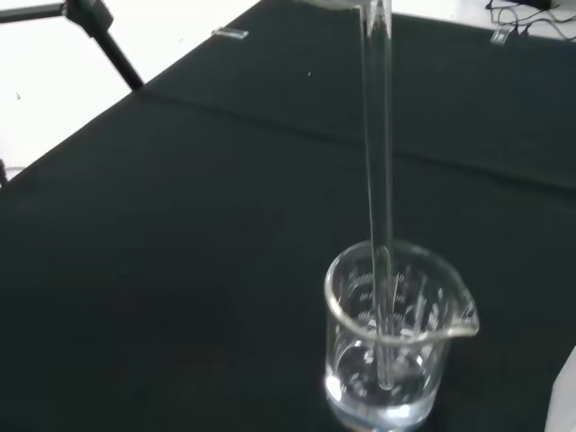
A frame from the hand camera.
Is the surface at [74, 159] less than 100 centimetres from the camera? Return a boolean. True
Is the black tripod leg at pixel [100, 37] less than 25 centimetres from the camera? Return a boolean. False
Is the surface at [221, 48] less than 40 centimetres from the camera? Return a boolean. False
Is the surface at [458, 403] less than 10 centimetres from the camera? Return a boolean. False
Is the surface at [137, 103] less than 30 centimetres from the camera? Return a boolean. False
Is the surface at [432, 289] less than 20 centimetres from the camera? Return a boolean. False
